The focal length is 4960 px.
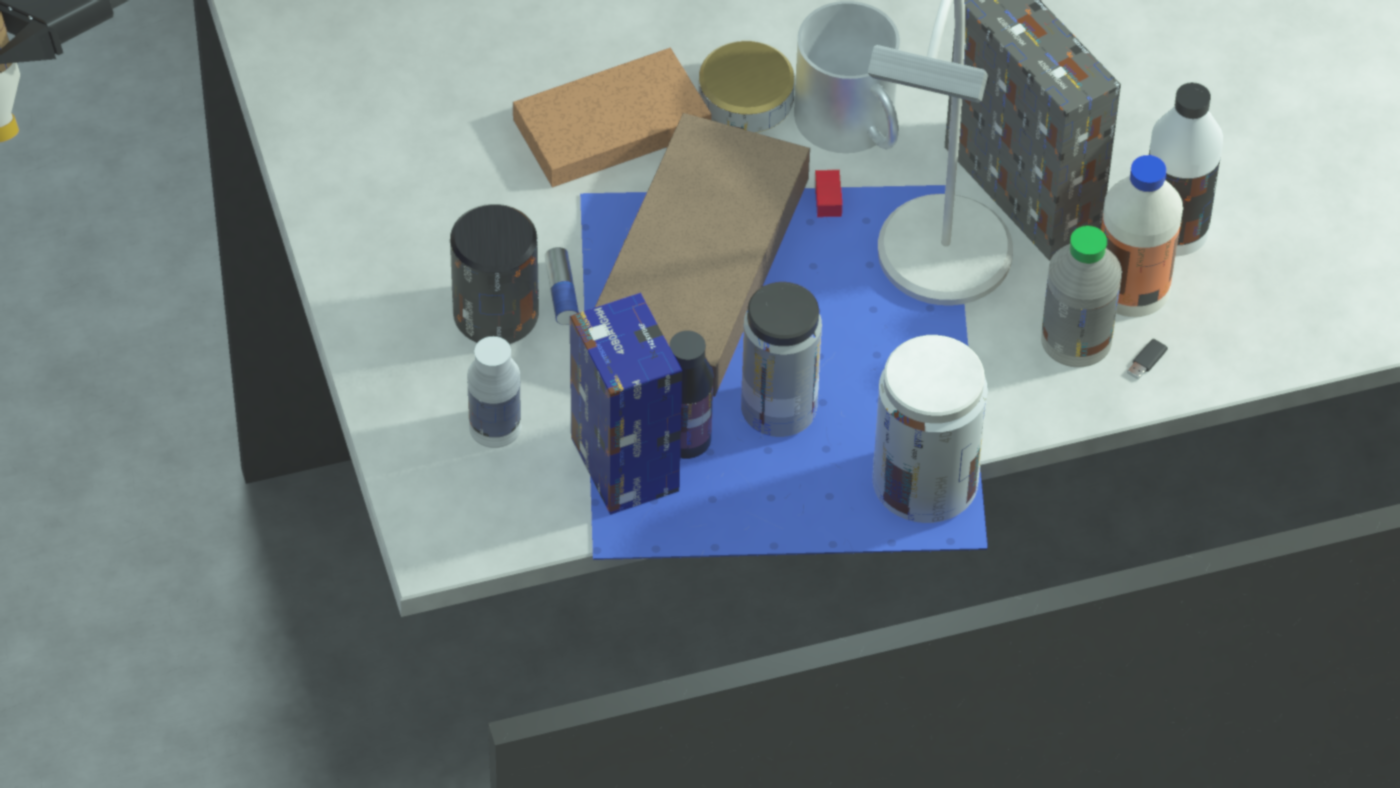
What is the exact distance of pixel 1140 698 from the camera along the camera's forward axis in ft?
12.588

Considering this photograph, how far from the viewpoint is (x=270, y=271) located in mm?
4841

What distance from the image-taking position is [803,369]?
4.111 meters

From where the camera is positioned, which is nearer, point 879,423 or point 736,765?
point 736,765

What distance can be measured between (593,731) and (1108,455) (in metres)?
1.589

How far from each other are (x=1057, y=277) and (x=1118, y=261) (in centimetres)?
5.8

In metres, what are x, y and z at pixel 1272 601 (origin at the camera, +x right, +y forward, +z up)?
(0.436, 3.780, -0.158)

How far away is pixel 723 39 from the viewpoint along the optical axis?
445.2 centimetres

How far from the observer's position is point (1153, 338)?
13.940ft

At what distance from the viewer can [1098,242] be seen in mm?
4145

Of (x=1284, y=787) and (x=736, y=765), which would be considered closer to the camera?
(x=736, y=765)

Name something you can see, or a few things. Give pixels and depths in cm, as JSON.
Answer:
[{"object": "can", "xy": [747, 85], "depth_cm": 437.4}, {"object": "plug", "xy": [1147, 358], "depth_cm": 423.5}]

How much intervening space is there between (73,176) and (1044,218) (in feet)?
4.750

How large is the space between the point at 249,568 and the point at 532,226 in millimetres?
969

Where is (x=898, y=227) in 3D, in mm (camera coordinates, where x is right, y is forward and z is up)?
(172, 4300, 144)

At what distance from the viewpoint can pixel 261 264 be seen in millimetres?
4828

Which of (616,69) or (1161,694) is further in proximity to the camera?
(616,69)

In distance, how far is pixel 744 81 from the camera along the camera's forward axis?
4.377 m
